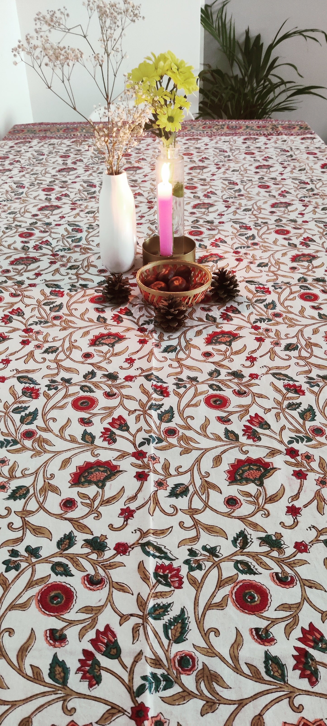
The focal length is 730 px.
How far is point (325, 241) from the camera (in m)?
1.651
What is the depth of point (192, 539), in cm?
99.8
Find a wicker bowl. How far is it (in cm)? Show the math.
Pixel: (182, 296)
Endpoints: (137, 283), (210, 282)
Size in the image = √((210 - 137)² + (283 - 282)²) = 73 px
Actual size ≈ 13.9 cm
Depth = focal length · actual size / size in the image = 730 · 13.9 / 73 = 139.0 cm
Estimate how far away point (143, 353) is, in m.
1.305
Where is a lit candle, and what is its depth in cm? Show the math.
Pixel: (165, 213)
Endpoints: (164, 164), (165, 256)
Size in the image = √((165 - 164)² + (256 - 164)²) = 92 px
Actual size ≈ 18.2 cm
Depth = focal length · actual size / size in the image = 730 · 18.2 / 92 = 144.4 cm
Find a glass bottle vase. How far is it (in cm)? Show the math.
Pixel: (175, 182)
Endpoints: (168, 146), (179, 237)
Size in the image = √((179 - 168)² + (237 - 146)²) = 92 px
Actual size ≈ 18.3 cm
Depth = focal length · actual size / size in the image = 730 · 18.3 / 92 = 145.2 cm
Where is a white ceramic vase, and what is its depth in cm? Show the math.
Pixel: (117, 223)
Endpoints: (115, 174), (118, 271)
Size in the image = √((118 - 115)² + (271 - 174)²) = 97 px
Actual size ≈ 19.8 cm
Depth = focal length · actual size / size in the image = 730 · 19.8 / 97 = 149.0 cm
